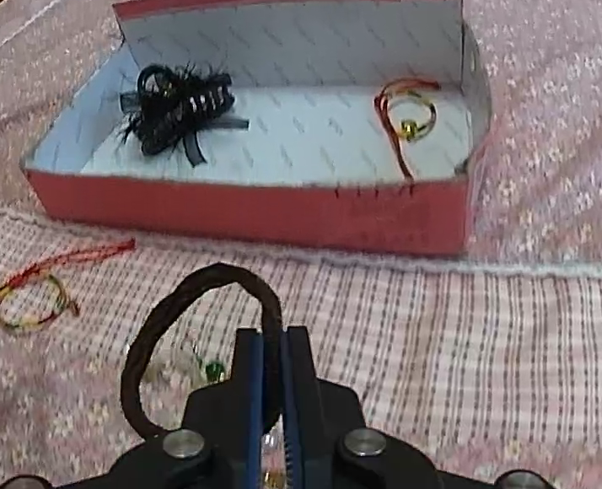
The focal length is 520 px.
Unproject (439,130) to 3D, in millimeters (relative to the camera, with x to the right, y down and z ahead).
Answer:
(92, -74, 325)

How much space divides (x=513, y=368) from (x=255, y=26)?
0.292 meters

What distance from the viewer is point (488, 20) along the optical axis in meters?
0.421

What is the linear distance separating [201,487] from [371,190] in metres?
0.180

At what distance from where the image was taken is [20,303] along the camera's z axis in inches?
11.25

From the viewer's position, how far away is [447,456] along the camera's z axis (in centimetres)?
19.3

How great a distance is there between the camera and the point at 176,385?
9.30 inches

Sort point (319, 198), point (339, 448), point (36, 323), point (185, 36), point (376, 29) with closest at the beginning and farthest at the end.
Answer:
1. point (339, 448)
2. point (319, 198)
3. point (36, 323)
4. point (376, 29)
5. point (185, 36)

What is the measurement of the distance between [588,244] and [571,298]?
0.036m

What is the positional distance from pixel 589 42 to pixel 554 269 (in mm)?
261

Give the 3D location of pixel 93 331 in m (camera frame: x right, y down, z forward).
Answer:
(-0.111, 0.049, 0.262)

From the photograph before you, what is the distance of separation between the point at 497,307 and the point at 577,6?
0.375 m

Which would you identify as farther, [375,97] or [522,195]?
[375,97]

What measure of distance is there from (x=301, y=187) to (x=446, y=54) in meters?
0.177

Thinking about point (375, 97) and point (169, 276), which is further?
point (375, 97)

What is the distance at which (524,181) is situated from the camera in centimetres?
28.5

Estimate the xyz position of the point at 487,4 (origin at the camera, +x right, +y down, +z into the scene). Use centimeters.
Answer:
(18.7, -23.0, 44.4)

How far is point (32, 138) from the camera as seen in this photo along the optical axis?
39.9 centimetres

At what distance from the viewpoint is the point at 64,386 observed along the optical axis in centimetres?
24.0

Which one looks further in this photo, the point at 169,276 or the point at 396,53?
the point at 396,53

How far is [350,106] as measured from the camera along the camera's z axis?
0.359 meters

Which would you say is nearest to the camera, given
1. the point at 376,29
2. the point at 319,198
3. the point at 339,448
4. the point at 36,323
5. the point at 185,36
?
the point at 339,448

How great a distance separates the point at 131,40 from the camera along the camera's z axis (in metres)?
0.390
